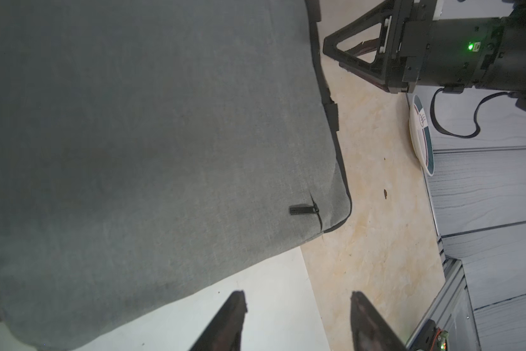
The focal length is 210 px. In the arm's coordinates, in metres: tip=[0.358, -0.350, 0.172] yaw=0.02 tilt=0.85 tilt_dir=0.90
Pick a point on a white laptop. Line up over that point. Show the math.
White laptop: at (193, 324)
Where the gripper would land: (216, 251)
Offset right in the picture ≈ -0.003 m
Offset up in the picture ≈ -0.068 m
Picture right, in the arm's axes = (cos(yaw), sin(yaw)) = (cos(0.02), sin(0.02)) = (1.000, 0.020)
Picture up, in the arm's axes = (-sin(yaw), cos(yaw)) = (-0.020, 1.000)
Move = offset right × picture right + offset up × picture up = -0.003 × (1.000, 0.020) + (-0.068) × (-0.020, 1.000) = (-0.002, -0.068) m
Target = tip + move = (0.358, -0.350) + (-0.002, -0.068) = (0.356, -0.418) m
Distance to move = √((-0.002)² + (-0.068)²) = 0.068 m
Already lined up (within 0.02 m)? 0.068 ≥ 0.02, so no
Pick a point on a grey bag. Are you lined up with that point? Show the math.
Grey bag: at (145, 123)
Where the gripper would land: (216, 251)
Offset right in the picture ≈ -0.056 m
Offset up in the picture ≈ 0.092 m
Picture right, in the arm's axes = (cos(yaw), sin(yaw)) = (cos(0.02), sin(0.02)) = (1.000, 0.020)
Picture up, in the arm's axes = (-sin(yaw), cos(yaw)) = (-0.020, 1.000)
Move = offset right × picture right + offset up × picture up = -0.056 × (1.000, 0.020) + 0.092 × (-0.020, 1.000) = (-0.058, 0.091) m
Target = tip + move = (0.358, -0.350) + (-0.058, 0.091) = (0.300, -0.259) m
Distance to move = √((-0.058)² + 0.091²) = 0.108 m
Lined up (within 0.02 m)? 0.108 ≥ 0.02, so no
